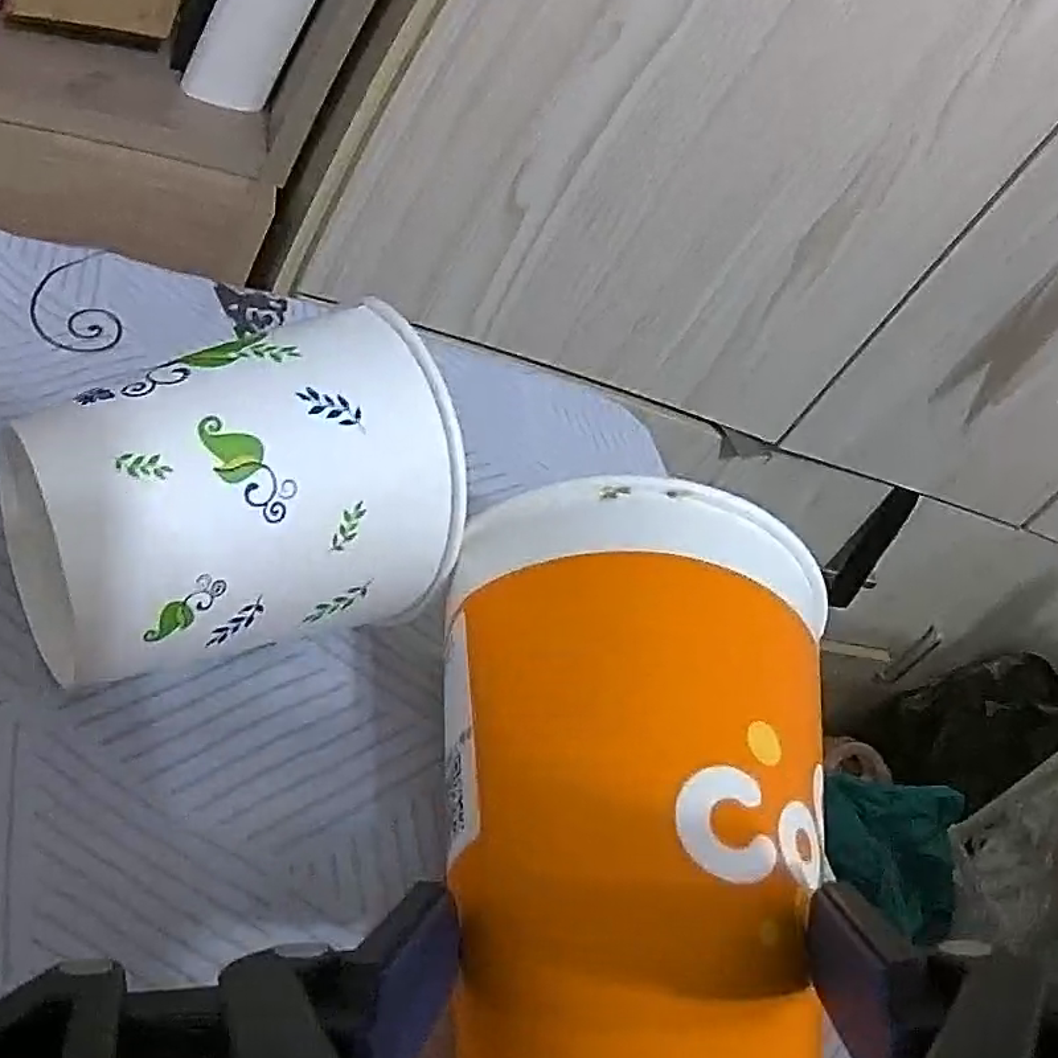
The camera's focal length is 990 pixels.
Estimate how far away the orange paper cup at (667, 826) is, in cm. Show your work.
Actual span ~ 6.0 cm
Edge pixels: (451, 824), (820, 829)
Span in pixels = sqrt((820 - 451)**2 + (829 - 824)**2) = 369 px
Distance = focal length * actual span / span in pixels = 990 * 6.0 / 369 = 16.1 cm
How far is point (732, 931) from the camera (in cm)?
14.3
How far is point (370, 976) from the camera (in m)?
0.11
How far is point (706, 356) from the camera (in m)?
0.65
